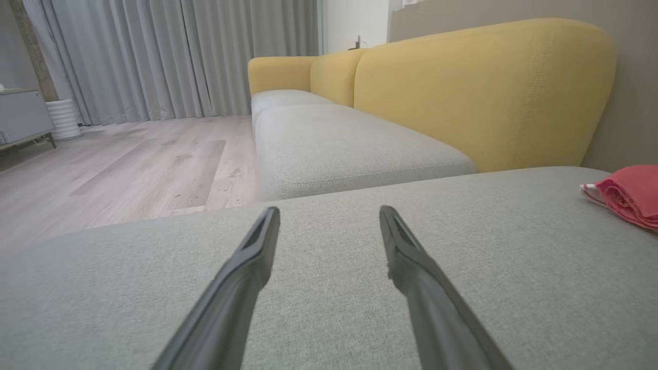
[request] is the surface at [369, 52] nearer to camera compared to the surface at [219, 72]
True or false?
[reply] True.
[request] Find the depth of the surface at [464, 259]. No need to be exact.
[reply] 24 centimetres.
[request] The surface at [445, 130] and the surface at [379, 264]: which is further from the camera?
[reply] The surface at [445, 130].
